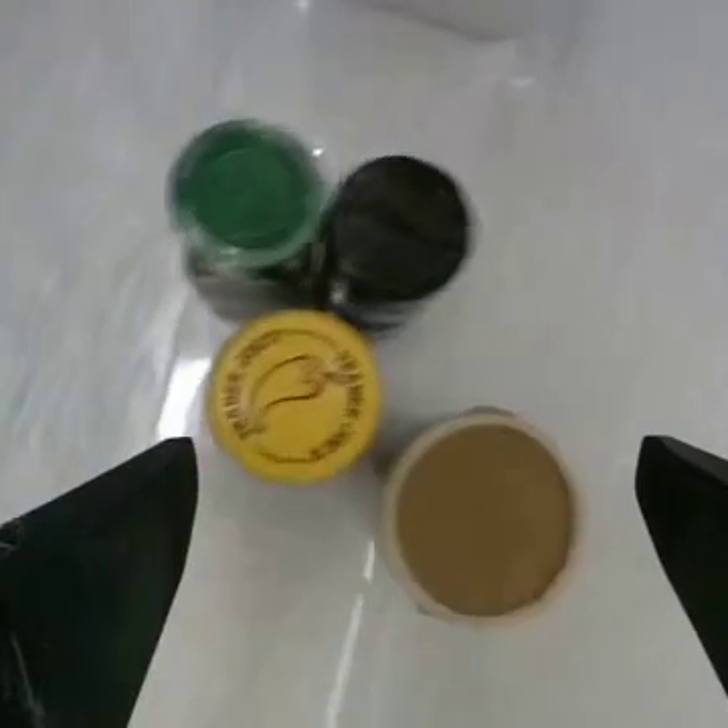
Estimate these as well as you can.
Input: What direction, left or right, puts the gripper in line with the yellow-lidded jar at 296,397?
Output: left
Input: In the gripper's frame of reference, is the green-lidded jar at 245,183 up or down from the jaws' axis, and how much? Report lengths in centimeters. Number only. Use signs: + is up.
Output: 3.8
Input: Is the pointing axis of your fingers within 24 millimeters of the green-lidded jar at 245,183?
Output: No
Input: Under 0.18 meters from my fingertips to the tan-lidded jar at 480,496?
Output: Yes
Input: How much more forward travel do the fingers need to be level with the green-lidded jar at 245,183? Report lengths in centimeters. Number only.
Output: 9.6
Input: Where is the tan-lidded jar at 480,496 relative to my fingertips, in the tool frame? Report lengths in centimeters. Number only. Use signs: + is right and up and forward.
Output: [2.0, -4.3, 6.2]
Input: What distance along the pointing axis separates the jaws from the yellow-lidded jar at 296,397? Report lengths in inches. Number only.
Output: 2.8
